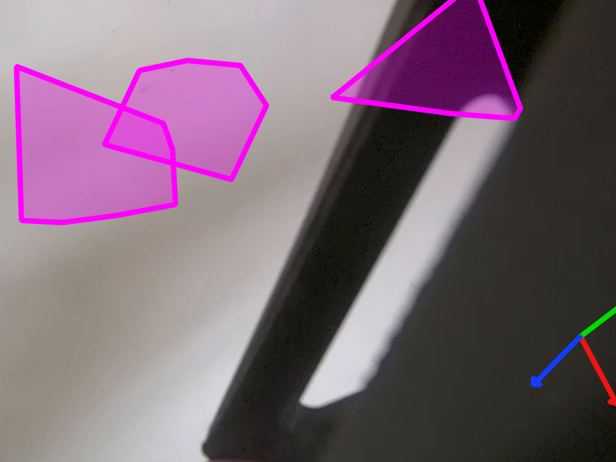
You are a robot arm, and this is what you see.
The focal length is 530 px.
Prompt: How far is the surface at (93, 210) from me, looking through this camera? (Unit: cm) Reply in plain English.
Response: The camera sees the surface at (93, 210) at a depth of 29.5 cm.

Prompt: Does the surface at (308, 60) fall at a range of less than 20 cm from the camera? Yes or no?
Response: no

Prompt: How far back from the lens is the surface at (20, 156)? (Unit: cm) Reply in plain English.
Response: The range from the camera to the surface at (20, 156) is 30.7 cm.

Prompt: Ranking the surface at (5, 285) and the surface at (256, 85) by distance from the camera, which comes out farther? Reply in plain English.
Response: Comparing the surface at (256, 85) and the surface at (5, 285), the more distant object is the surface at (256, 85).

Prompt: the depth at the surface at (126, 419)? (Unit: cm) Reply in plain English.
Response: The camera sees the surface at (126, 419) at a depth of 22.0 cm.

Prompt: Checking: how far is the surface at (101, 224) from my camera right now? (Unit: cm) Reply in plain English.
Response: The estimated depth of the surface at (101, 224) from the camera is 29.0 cm.

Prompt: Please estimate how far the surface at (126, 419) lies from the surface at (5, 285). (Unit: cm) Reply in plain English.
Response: As the crow flies, the surface at (126, 419) to the surface at (5, 285) is 9.3 cm.

